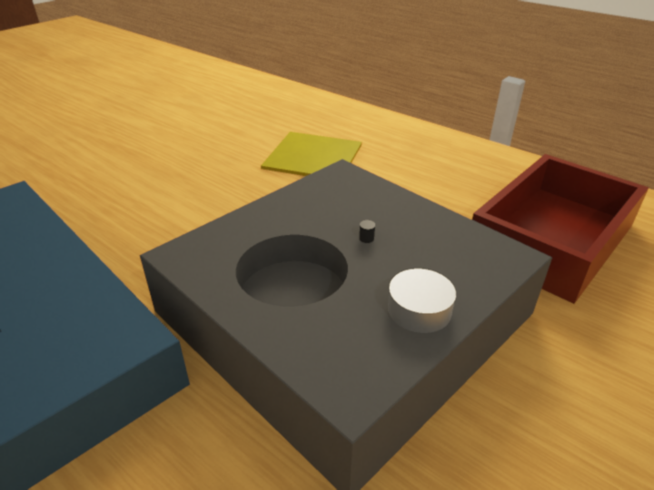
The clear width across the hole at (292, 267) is 5.5 cm.
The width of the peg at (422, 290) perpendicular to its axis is 2.8 cm.
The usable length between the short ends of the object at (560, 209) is 9.3 cm.
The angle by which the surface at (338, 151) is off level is 0°.
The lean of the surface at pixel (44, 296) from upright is 90°.
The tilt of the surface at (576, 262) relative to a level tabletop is 89°.
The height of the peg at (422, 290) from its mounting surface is 1.2 cm.
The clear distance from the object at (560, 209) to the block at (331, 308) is 1.9 cm.
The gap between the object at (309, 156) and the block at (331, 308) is 3.8 cm.
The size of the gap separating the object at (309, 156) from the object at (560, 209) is 11.6 cm.
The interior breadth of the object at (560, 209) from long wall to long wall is 5.9 cm.
